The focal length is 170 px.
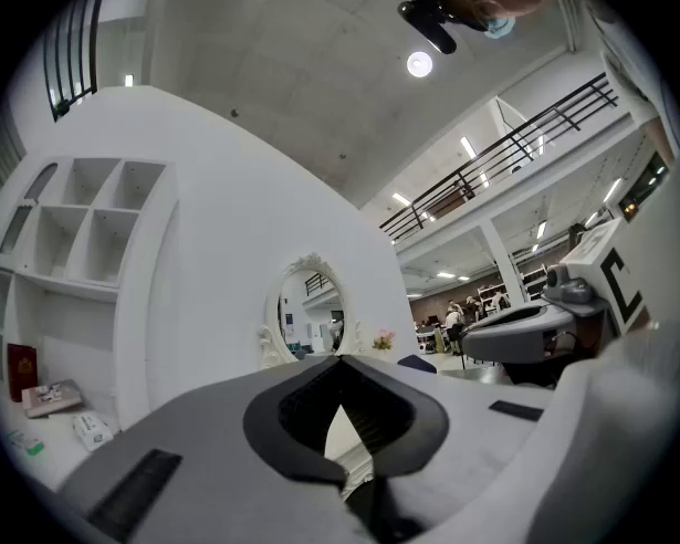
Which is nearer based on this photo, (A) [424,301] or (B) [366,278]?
(B) [366,278]

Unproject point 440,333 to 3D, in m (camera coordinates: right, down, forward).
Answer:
(2.874, 1.763, 4.196)

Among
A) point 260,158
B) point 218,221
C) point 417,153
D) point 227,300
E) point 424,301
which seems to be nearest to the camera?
point 227,300

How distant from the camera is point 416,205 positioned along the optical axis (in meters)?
3.922

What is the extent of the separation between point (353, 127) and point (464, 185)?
10.223ft

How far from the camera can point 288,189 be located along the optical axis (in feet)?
4.022

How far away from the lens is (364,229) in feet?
5.316

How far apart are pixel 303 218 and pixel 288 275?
0.514 m

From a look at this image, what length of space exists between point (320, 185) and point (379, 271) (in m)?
1.001

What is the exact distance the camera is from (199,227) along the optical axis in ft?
2.444

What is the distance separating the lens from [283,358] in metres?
0.741

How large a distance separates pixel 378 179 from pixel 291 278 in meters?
5.234

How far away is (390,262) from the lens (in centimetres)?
167.5

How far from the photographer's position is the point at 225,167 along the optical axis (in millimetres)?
947

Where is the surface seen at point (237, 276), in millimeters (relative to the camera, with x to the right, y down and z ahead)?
(-540, 27, 793)

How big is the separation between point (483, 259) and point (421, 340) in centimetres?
338.2

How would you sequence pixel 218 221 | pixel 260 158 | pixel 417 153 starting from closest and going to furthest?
pixel 218 221, pixel 260 158, pixel 417 153

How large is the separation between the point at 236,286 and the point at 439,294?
7.425 m

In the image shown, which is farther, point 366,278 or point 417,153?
point 417,153

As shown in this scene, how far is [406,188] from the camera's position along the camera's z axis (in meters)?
4.996

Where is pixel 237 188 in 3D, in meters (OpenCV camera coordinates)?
(-0.702, -0.571, 0.960)

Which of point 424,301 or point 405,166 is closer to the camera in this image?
point 405,166

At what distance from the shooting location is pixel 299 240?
110.9 cm
